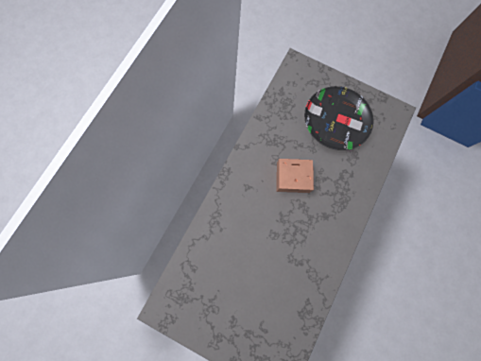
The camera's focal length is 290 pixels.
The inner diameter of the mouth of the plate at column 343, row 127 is 24 centimeters.
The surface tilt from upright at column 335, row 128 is 90 deg.
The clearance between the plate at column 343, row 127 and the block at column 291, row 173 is 8 centimeters.
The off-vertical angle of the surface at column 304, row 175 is 86 deg.
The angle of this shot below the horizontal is 74 deg.
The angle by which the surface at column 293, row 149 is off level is 0 deg.
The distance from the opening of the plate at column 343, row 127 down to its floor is 2 centimeters.
